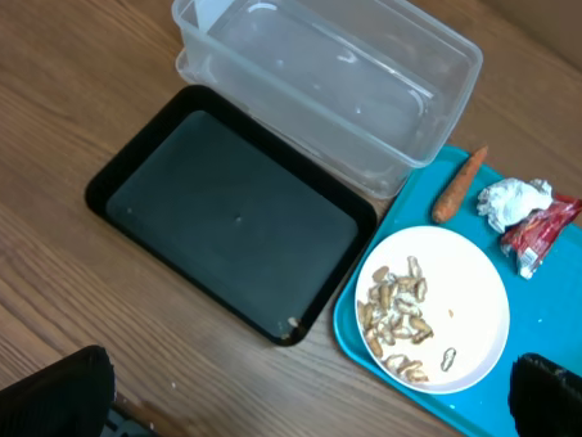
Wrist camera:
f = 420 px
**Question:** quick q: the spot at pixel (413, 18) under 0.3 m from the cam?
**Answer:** no

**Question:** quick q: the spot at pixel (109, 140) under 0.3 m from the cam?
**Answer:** no

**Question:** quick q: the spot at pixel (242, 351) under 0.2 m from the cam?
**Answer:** no

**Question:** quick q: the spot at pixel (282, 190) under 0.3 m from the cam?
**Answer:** no

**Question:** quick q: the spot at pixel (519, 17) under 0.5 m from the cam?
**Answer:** no

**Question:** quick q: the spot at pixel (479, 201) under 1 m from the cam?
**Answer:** yes

